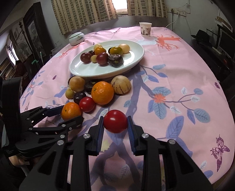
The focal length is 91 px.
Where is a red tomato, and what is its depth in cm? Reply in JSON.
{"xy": [115, 121], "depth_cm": 10.5}
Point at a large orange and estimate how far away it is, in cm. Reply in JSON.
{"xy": [102, 92], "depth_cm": 16.4}
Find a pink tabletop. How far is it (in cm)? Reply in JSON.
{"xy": [168, 70], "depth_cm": 21.0}
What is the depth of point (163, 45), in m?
0.306
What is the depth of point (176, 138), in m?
0.112
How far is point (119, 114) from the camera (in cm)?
11.1
